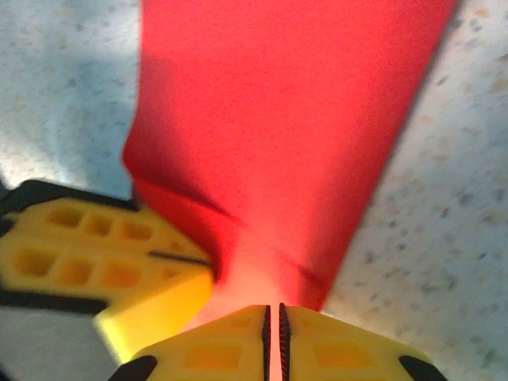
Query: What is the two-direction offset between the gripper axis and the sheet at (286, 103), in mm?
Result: Right 3 millimeters / up 56 millimeters.
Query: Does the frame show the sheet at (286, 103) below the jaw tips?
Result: No.
